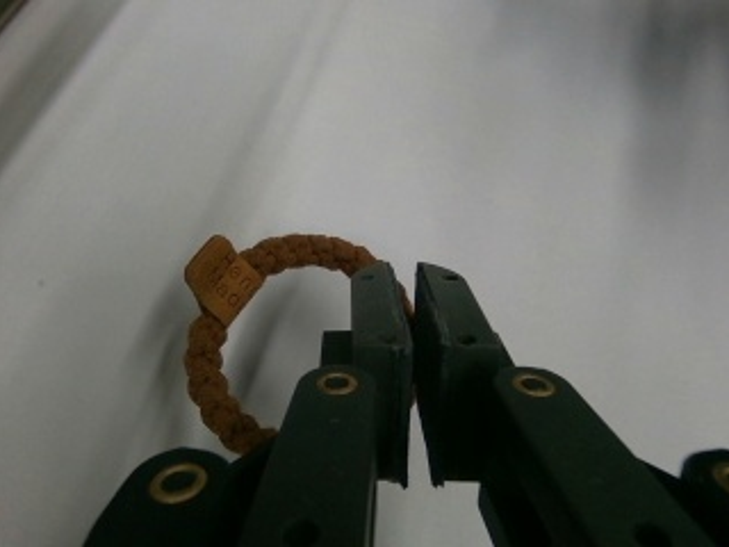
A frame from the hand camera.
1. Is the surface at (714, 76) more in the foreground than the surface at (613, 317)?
No
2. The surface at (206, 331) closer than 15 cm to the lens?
Yes
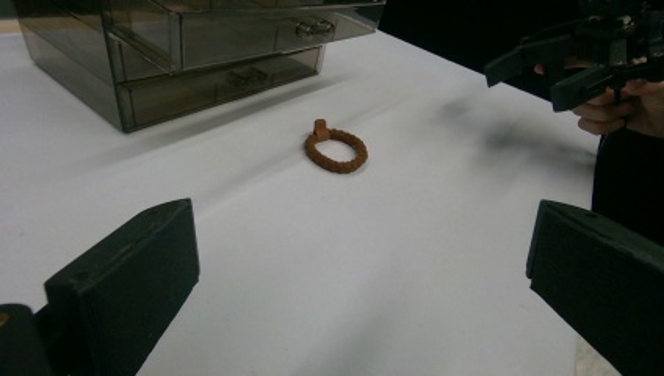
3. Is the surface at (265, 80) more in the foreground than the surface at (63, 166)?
No
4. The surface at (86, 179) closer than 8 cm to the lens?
No
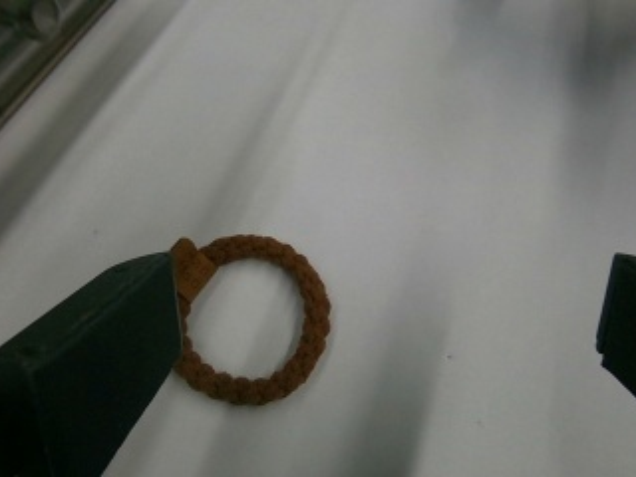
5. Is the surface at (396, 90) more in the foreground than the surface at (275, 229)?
No
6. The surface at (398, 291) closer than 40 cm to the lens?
Yes
